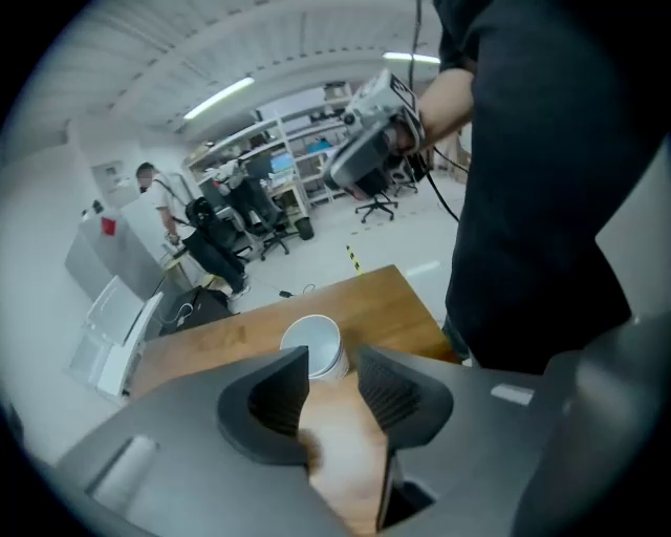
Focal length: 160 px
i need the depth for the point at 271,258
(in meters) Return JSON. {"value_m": 2.10}
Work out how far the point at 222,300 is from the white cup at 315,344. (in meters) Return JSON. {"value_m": 1.84}
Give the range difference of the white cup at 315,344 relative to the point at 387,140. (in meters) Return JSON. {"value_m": 0.07}
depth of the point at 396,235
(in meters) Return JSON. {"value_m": 1.77}
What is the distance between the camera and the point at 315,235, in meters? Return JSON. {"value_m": 2.21}
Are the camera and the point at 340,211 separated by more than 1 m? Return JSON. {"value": true}
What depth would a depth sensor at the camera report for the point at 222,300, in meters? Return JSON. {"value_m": 1.55}
